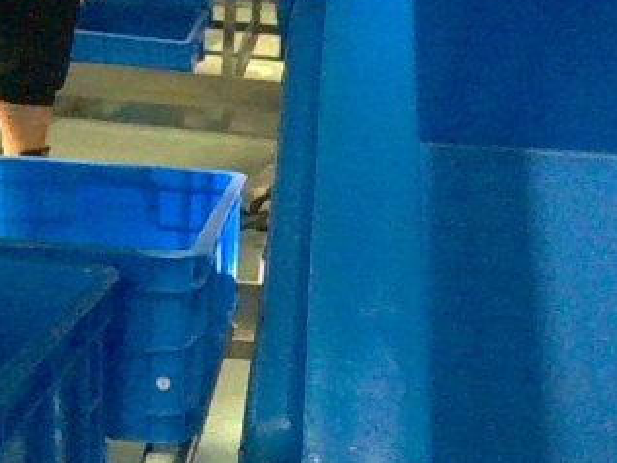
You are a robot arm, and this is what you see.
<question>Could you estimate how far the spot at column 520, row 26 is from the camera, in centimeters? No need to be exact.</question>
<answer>26</answer>
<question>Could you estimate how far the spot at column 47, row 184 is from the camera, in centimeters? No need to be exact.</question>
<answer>100</answer>
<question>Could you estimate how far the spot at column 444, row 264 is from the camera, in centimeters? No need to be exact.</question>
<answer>29</answer>
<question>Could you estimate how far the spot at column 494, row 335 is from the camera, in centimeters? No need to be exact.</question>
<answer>27</answer>
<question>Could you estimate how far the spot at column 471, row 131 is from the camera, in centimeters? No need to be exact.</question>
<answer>31</answer>
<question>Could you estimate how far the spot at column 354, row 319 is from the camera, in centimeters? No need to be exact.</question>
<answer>10</answer>
